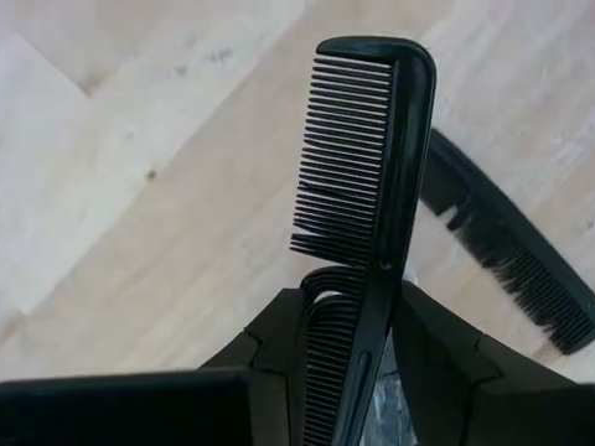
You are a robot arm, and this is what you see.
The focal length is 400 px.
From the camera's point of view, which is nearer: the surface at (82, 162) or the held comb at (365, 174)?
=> the held comb at (365, 174)
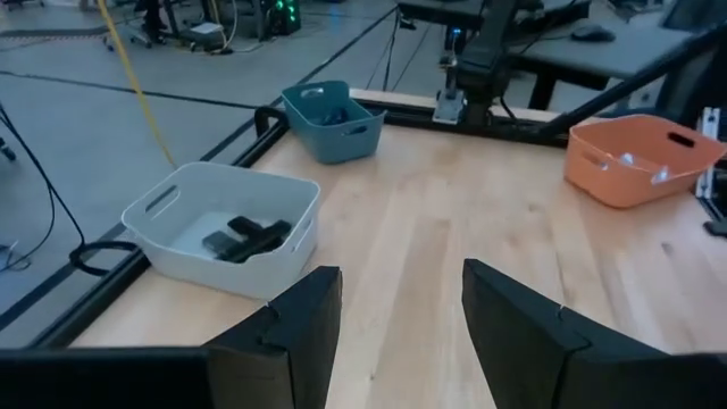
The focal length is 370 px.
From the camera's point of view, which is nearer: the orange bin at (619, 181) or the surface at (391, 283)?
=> the surface at (391, 283)
